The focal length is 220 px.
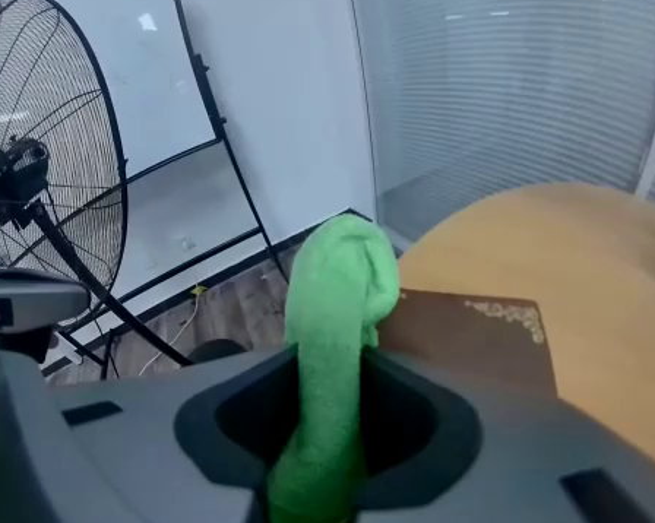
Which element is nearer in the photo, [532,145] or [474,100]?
[532,145]

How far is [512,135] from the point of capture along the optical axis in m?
0.469

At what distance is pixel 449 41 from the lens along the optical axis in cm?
44.0

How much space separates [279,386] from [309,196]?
139.3 centimetres

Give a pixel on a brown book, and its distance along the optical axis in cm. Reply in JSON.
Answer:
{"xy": [474, 338], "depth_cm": 11.4}

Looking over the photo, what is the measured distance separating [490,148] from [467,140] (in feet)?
0.298

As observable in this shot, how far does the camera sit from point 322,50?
88.1 cm

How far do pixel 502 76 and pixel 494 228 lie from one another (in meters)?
0.575

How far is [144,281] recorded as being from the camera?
3.731 feet

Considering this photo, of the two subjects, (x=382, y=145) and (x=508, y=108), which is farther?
(x=382, y=145)

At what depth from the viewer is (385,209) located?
1.264m

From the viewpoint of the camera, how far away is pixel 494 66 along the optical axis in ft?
1.270

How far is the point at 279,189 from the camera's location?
1.266m

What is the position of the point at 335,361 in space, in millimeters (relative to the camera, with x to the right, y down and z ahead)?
(3, 43, 91)

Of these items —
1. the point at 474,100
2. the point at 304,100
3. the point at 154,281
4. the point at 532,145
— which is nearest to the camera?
the point at 532,145

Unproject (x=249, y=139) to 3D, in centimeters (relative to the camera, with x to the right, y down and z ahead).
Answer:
(-41.7, -63.0, 101.6)

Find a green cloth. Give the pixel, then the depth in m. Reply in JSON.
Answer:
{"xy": [334, 300], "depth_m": 0.096}

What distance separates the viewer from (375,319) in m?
0.103

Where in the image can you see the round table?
(626, 300)

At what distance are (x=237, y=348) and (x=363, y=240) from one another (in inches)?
43.13
